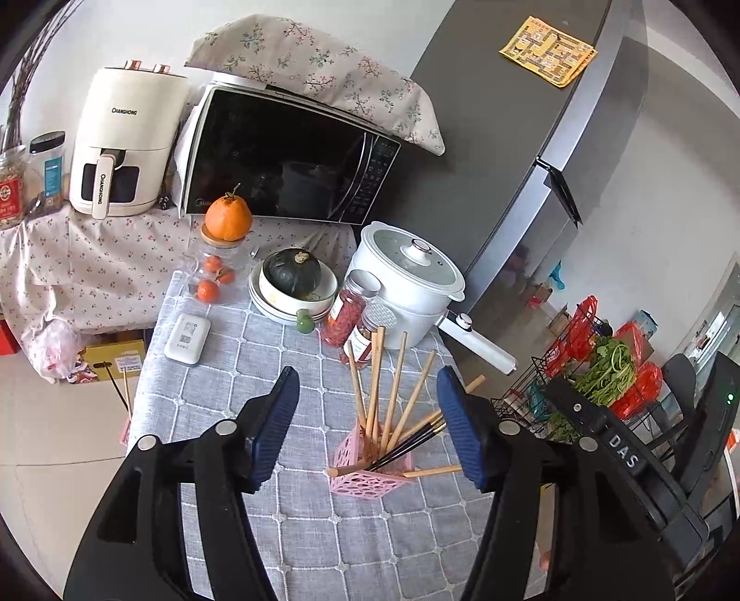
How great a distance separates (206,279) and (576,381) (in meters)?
0.73

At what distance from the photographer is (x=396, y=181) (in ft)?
2.78

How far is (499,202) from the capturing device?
62.1 centimetres

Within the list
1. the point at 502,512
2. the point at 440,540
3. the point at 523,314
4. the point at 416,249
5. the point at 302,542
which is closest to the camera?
the point at 502,512

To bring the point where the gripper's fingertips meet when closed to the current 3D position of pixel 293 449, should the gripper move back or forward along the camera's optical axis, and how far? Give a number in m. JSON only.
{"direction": "forward", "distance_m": 0.209}

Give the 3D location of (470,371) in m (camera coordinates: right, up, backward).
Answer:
(0.436, -0.301, -1.160)

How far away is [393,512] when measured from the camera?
1.033 feet

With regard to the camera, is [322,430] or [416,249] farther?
[416,249]

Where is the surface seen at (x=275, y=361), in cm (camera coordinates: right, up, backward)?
(-15.3, -9.7, -44.0)

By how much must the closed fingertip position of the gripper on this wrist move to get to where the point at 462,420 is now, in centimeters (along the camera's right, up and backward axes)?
(3.3, -0.7, 4.0)

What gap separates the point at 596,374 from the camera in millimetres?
392

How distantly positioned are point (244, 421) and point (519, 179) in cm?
71.8

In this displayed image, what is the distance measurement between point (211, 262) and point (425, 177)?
2.028 feet

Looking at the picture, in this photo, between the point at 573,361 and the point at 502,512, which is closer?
the point at 502,512

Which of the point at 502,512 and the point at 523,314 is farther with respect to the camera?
the point at 523,314

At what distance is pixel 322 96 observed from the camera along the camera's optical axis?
1.338ft

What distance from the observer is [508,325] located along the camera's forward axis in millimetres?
1341

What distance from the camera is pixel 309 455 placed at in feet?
1.13

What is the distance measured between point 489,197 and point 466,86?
359mm

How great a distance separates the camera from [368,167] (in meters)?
0.60

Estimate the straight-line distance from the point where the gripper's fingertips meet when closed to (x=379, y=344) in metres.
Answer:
0.16

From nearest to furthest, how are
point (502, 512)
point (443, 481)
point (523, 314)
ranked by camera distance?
1. point (502, 512)
2. point (443, 481)
3. point (523, 314)

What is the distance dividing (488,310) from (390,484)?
0.68 meters

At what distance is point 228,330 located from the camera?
1.439 feet

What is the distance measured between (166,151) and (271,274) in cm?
34.4

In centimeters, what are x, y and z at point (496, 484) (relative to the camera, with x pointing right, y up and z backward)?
(3.8, -5.4, -6.6)

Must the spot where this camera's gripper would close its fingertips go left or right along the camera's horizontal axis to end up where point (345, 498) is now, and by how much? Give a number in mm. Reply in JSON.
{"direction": "left", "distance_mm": 31}
